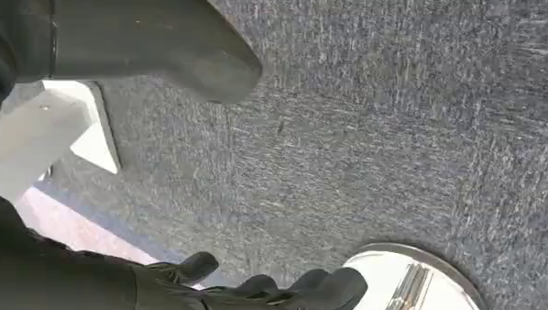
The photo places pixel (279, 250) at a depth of 40.5 inches.
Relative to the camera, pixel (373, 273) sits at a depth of 32.8 inches.
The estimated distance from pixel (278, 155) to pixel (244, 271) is 18.3 inches.
